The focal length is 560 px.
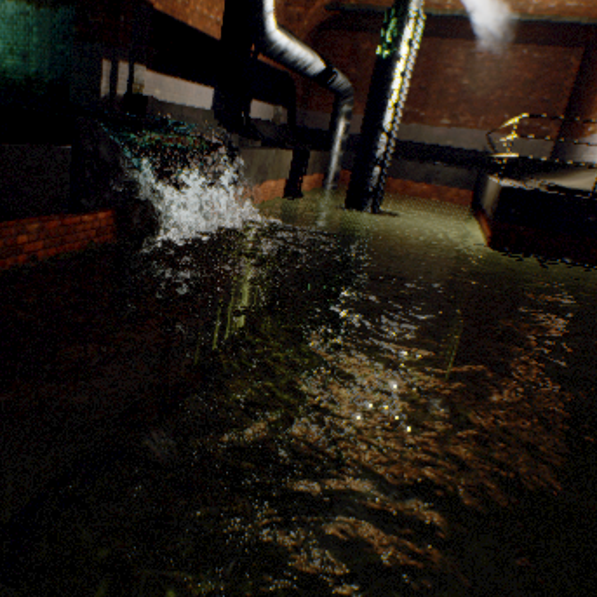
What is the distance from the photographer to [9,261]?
5011mm

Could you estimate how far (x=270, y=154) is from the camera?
489 inches

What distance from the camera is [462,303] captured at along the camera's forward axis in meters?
14.0

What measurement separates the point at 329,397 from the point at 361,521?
3.81 metres

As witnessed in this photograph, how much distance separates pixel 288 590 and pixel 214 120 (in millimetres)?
11032

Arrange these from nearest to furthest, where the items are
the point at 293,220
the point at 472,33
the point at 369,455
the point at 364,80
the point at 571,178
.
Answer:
the point at 369,455
the point at 571,178
the point at 293,220
the point at 472,33
the point at 364,80

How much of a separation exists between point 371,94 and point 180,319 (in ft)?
24.7

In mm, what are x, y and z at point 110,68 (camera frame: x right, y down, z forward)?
(-3421, -4166, 9704)

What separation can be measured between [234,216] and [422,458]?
19.1 ft

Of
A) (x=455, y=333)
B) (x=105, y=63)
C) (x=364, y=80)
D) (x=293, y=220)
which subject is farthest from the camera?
(x=364, y=80)

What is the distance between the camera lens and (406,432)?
11760 mm

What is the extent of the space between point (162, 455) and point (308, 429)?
357 centimetres

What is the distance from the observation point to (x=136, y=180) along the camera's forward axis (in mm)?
6883

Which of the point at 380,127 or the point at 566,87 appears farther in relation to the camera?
the point at 566,87

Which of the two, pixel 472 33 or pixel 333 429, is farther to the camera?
pixel 472 33

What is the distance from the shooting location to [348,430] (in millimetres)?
11500

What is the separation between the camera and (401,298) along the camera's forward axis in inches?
850

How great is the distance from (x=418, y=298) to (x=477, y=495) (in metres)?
11.8

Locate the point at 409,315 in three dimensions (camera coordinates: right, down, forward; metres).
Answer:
(3.52, 0.59, 19.47)

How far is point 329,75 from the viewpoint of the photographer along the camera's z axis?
14619 mm

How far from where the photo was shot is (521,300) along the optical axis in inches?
475

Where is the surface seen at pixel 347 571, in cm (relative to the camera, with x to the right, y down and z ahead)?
(64, 391, 815)

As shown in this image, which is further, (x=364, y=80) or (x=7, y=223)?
(x=364, y=80)
